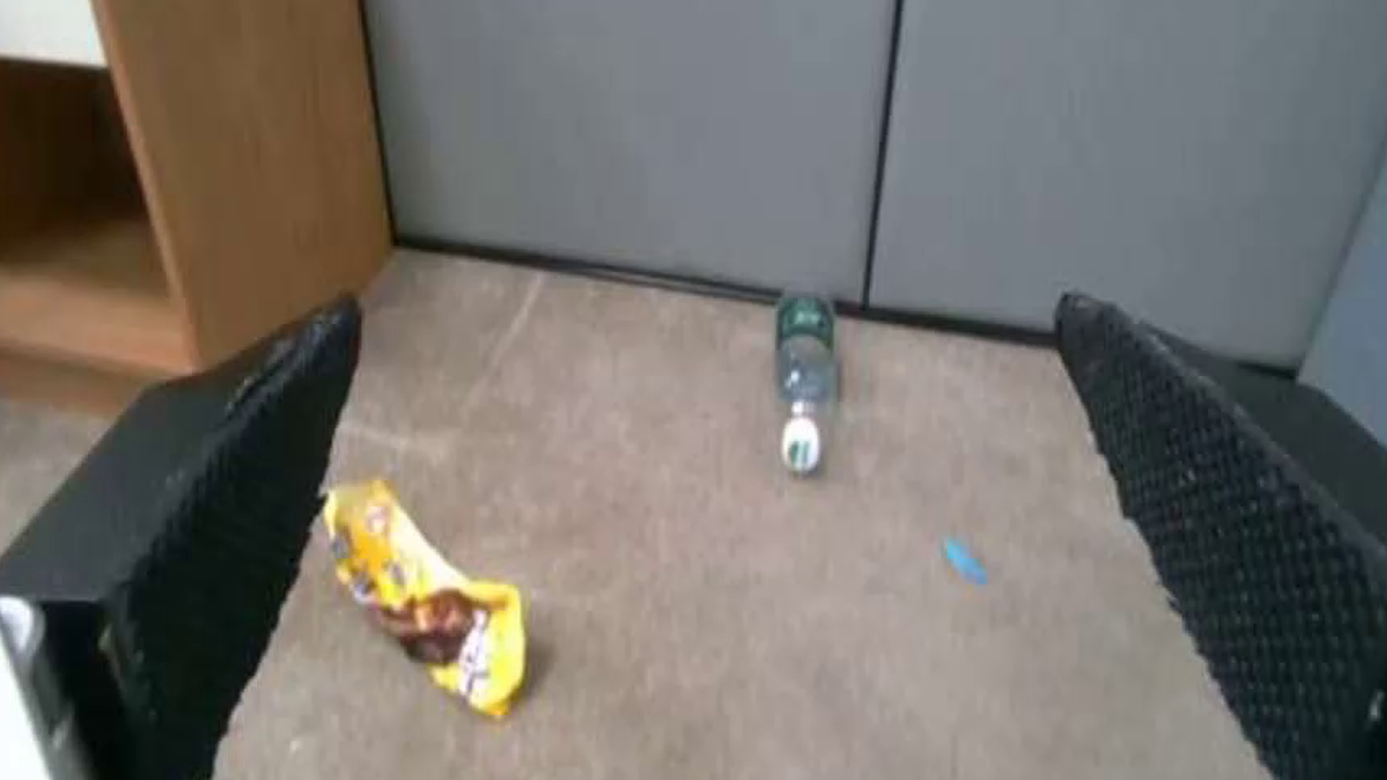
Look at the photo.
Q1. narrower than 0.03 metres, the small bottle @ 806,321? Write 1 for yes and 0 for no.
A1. 0

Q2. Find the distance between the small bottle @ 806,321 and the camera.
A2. roughly 0.743 metres

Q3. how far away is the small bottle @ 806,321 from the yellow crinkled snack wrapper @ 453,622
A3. roughly 0.377 metres

